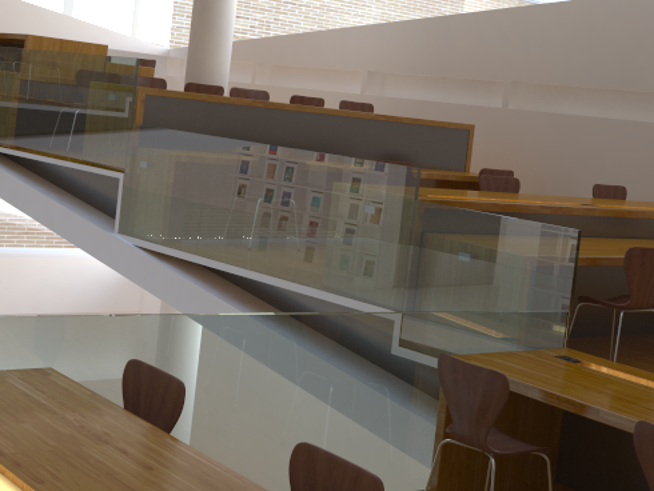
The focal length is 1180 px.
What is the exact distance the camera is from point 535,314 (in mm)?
5296

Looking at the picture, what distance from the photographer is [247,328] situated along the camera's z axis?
4.54 metres

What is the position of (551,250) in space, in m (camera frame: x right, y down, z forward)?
(1.05, 0.02, 5.48)

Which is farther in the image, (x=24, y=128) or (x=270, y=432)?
(x=24, y=128)

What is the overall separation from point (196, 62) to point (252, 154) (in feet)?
15.7

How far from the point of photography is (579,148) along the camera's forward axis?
10160 millimetres

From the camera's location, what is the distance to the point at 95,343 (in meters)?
4.23

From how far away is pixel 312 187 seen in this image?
6803 millimetres

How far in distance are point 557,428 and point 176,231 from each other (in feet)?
10.9

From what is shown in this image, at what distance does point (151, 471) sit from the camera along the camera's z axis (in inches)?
123

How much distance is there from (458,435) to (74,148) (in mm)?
5125

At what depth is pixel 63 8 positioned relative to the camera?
15.5 metres

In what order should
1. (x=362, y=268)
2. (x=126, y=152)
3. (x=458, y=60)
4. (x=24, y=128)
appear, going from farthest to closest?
(x=458, y=60), (x=24, y=128), (x=126, y=152), (x=362, y=268)

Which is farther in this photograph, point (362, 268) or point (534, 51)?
point (534, 51)

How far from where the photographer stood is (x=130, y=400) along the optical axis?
3940 mm

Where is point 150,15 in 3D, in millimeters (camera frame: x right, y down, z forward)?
(-2390, -3126, 16169)

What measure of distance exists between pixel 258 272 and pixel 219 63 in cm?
507

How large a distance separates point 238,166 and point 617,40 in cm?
410

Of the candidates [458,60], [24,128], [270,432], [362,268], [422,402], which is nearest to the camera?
[270,432]

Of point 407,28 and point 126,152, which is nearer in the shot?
point 126,152

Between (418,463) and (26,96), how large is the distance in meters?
5.54

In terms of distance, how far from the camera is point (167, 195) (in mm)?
7921

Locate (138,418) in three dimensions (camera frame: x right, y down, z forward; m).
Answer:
(-0.55, 0.50, 3.61)
